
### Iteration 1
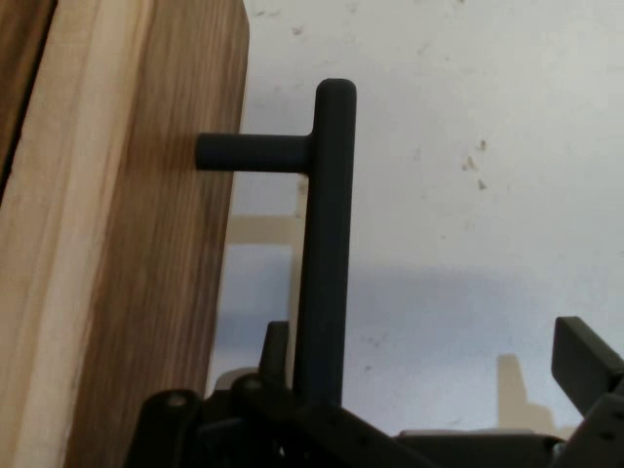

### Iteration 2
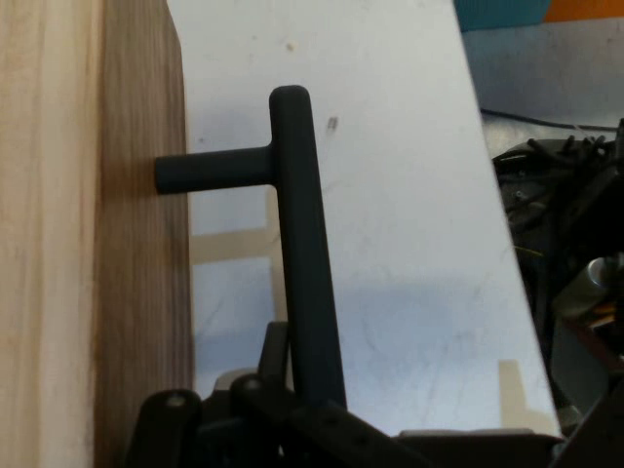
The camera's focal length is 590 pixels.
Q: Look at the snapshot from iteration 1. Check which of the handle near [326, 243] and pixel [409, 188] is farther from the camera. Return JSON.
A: {"result": "pixel [409, 188]"}
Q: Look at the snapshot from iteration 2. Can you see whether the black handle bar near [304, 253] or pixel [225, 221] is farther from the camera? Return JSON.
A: {"result": "pixel [225, 221]"}
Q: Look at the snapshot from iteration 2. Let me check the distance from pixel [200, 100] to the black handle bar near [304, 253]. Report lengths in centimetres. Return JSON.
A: {"result_cm": 15.5}
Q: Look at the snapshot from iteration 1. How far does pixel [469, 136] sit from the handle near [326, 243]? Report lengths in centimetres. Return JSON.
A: {"result_cm": 13.6}
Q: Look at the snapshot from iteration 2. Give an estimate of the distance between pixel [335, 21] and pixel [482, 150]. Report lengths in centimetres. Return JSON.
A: {"result_cm": 10.2}
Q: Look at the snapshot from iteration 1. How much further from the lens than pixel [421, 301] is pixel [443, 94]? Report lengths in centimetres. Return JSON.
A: {"result_cm": 3.7}
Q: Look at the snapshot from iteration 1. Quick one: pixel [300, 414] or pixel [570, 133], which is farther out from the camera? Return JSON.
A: {"result": "pixel [570, 133]"}
